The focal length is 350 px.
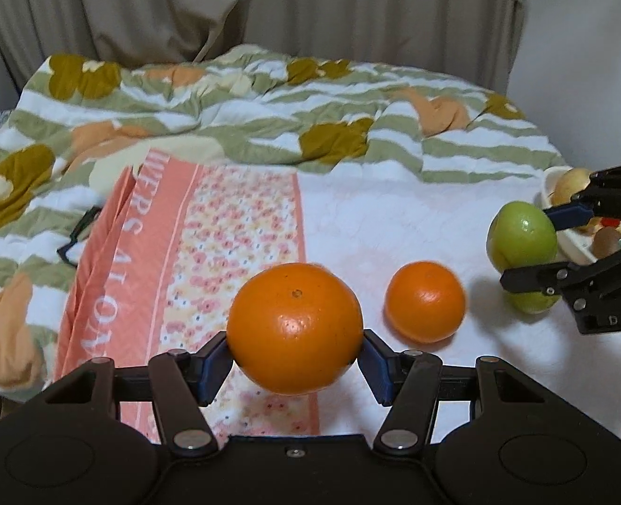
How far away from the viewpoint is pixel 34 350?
40.3cm

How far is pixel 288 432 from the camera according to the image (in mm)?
193

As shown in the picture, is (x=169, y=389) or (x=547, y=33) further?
(x=547, y=33)

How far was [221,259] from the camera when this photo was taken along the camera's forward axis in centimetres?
28.0

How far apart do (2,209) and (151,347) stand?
696 mm

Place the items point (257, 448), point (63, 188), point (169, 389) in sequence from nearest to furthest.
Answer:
1. point (257, 448)
2. point (169, 389)
3. point (63, 188)

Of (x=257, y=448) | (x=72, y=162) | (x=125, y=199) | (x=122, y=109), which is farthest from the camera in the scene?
(x=122, y=109)

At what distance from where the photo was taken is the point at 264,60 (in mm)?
1029

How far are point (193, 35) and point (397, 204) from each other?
115.5 cm

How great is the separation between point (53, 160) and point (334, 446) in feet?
2.914

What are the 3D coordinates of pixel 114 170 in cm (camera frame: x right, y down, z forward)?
(-38.5, -16.4, 60.4)

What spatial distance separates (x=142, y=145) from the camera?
2.144 feet

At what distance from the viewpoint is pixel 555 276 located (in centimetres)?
16.2

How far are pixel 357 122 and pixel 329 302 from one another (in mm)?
772

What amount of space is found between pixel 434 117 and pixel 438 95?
0.703 ft

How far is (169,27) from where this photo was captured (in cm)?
100.9

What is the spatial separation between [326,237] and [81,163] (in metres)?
0.633

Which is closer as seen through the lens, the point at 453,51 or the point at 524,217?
the point at 524,217

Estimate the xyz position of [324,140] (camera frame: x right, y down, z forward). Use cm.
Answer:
(3.0, -23.8, 72.1)

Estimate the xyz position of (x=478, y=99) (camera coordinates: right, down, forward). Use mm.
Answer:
(545, -494, 964)

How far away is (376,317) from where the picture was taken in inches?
9.93

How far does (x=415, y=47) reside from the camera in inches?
48.64
